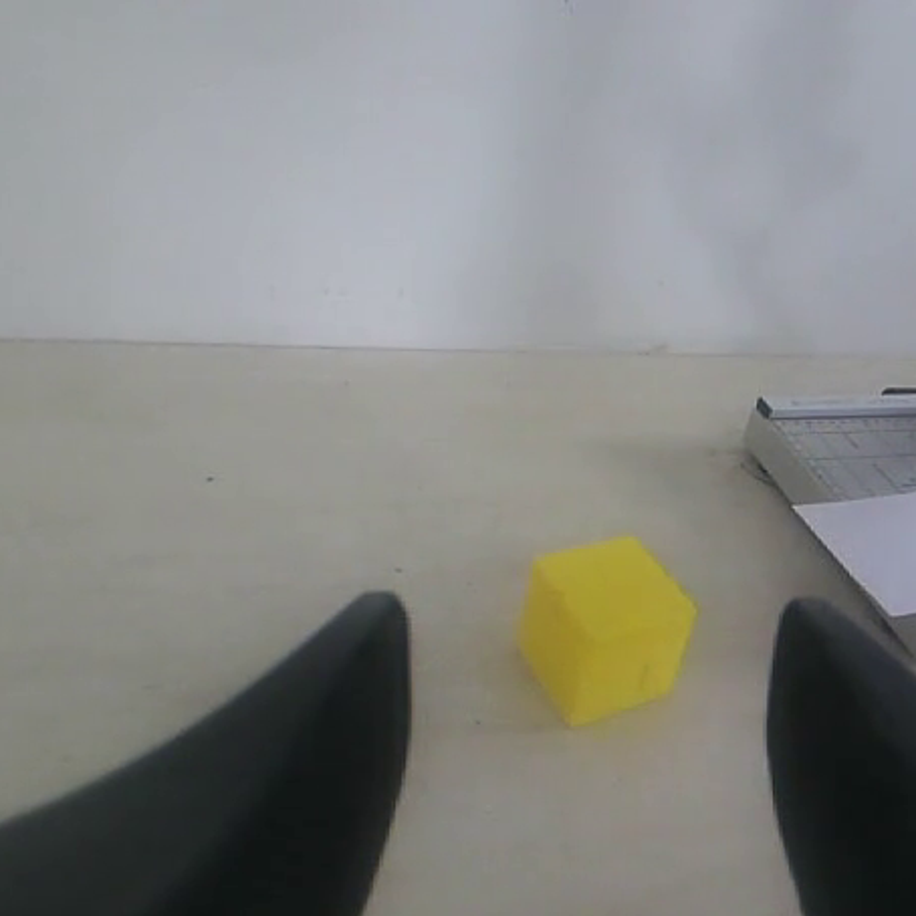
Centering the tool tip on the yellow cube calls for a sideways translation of 0.9 centimeters to the right.
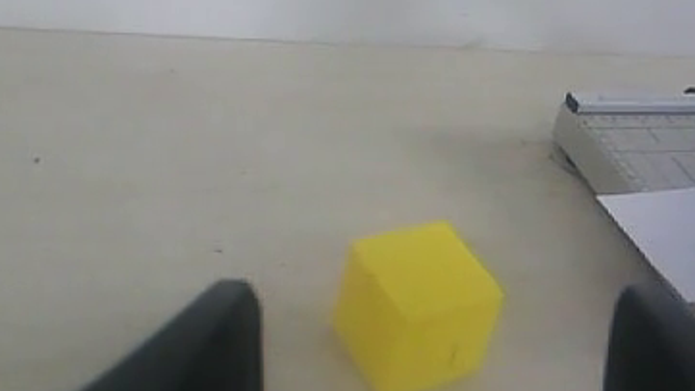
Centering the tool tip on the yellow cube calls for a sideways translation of 0.5 centimeters to the left.
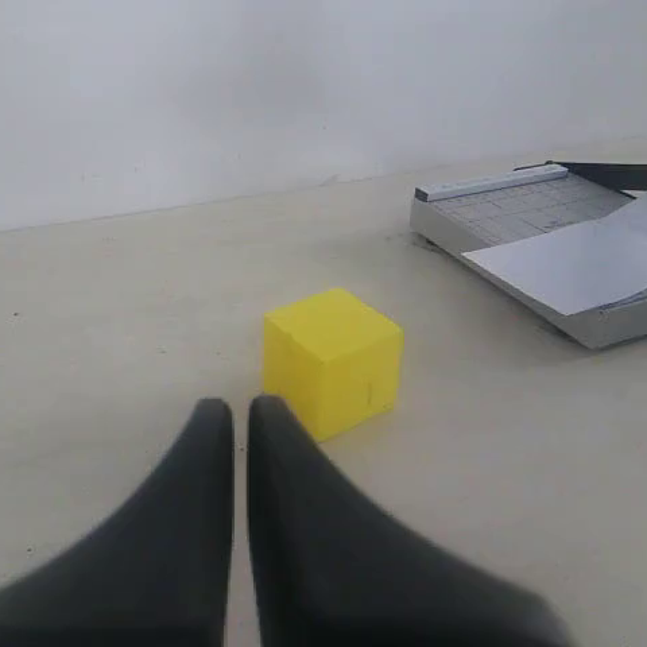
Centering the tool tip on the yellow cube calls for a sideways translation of 5.9 centimeters to the right.
